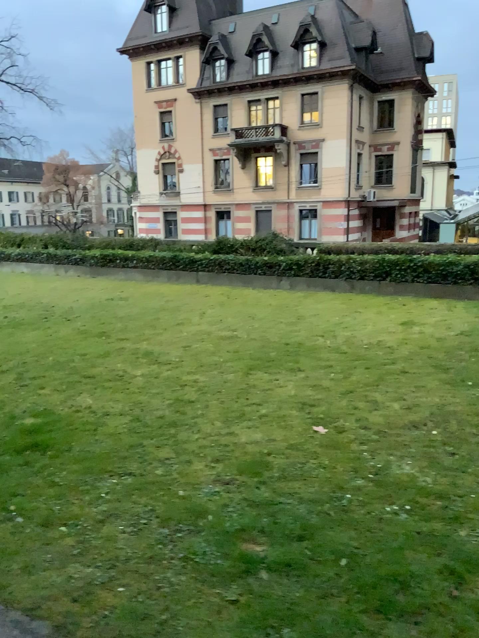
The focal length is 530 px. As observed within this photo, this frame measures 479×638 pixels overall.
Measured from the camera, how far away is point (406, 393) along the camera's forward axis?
4.33 meters

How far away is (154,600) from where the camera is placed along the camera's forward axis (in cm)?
211

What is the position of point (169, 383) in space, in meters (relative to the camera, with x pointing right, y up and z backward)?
(-0.61, -0.64, -4.70)

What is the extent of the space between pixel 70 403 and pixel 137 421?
691 millimetres

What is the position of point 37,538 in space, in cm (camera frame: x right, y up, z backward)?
(-96, -108, -254)

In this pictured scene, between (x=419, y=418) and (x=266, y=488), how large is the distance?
1.46 m

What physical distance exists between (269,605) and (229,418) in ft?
6.30

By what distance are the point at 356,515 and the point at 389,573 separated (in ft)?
1.46

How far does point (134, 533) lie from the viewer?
8.43 ft

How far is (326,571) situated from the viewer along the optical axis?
7.39ft

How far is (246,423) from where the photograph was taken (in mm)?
3852

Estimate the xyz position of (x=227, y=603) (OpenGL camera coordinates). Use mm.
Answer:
(-45, -1148, -2092)

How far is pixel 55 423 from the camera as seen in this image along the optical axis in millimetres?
3891

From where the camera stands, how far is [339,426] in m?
3.74

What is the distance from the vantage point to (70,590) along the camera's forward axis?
7.13 feet

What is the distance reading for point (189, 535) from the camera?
2.54 metres
